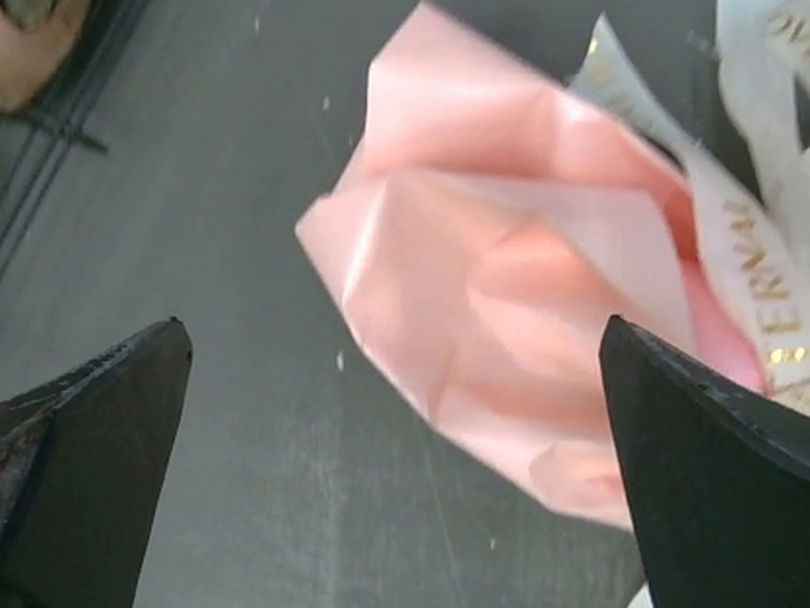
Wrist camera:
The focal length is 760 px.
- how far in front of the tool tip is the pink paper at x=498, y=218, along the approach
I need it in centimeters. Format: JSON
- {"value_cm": 6.5}
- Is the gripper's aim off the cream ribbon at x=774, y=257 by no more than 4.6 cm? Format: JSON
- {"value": false}
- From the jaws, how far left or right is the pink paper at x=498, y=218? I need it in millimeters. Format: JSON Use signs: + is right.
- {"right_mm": 28}
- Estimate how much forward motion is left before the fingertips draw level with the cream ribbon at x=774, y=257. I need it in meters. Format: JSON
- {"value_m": 0.038}
